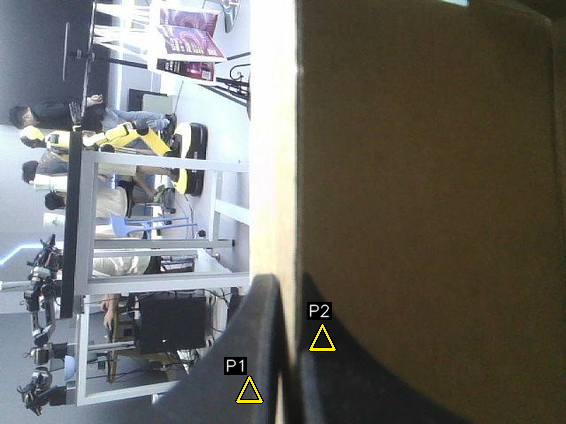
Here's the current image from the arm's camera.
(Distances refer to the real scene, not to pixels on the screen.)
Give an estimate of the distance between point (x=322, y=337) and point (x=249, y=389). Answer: Roughly 0.020m.
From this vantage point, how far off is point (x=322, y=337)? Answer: Roughly 0.083m.
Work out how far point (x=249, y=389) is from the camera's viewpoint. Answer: Roughly 0.067m.
